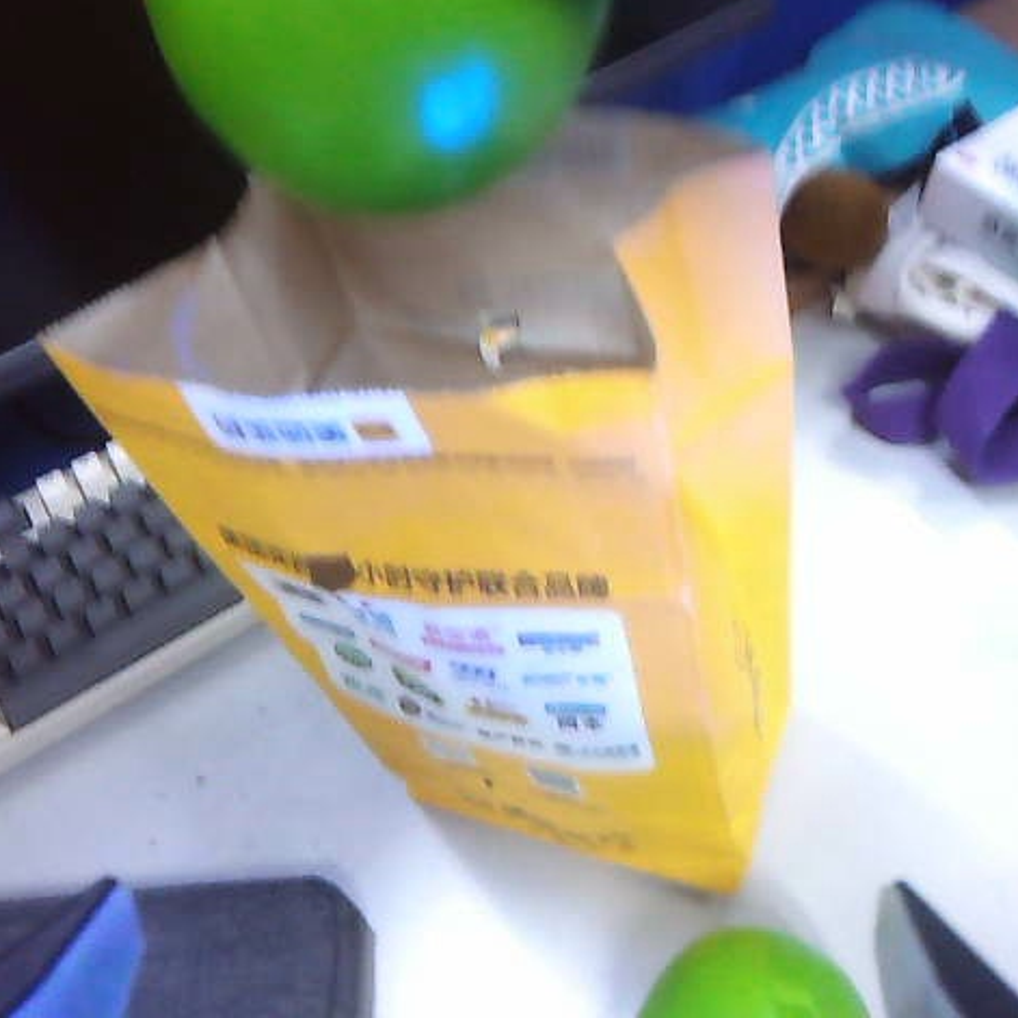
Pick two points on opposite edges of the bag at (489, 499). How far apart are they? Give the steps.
Physical span ≈ 18.1 cm
Endpoints: (160, 494), (787, 504)
Span in pixels = √((787 − 160)² + (504 − 494)²) = 627 px
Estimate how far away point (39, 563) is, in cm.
49.0
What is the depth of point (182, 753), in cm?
46.8
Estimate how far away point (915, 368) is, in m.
0.53
